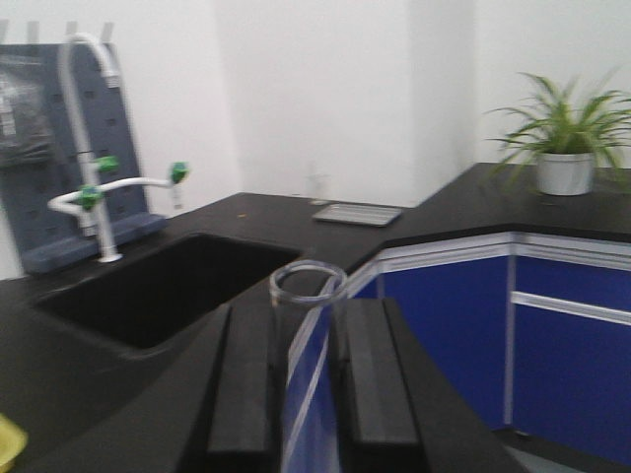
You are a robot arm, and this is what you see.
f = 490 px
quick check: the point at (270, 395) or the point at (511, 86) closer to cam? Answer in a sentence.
Depth-wise, of the point at (270, 395) and the point at (511, 86), the nearer is the point at (270, 395).
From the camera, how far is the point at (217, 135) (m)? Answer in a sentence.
The camera is separated from the point at (217, 135) by 1.74 meters.
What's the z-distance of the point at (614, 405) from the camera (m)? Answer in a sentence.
In this image, the depth of the point at (614, 405) is roughly 1.29 meters.
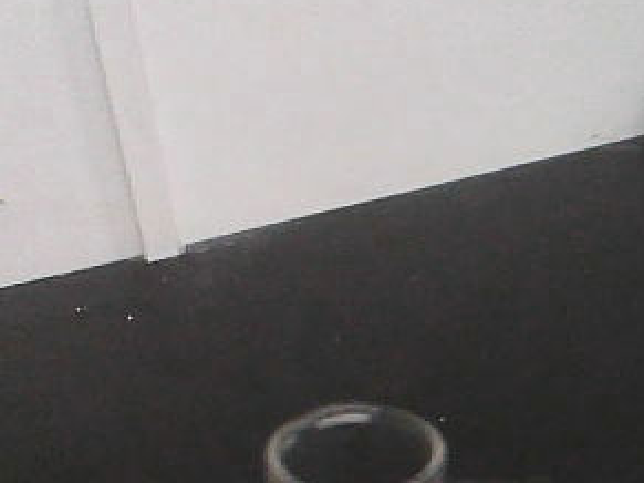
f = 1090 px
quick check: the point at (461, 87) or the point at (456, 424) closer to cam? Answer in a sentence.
Depth-wise, of the point at (461, 87) and the point at (456, 424), the nearer is the point at (456, 424).
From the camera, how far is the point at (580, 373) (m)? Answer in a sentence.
The camera is separated from the point at (580, 373) by 0.62 meters.
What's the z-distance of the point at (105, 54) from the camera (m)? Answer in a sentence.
In this image, the depth of the point at (105, 54) is roughly 0.74 meters.
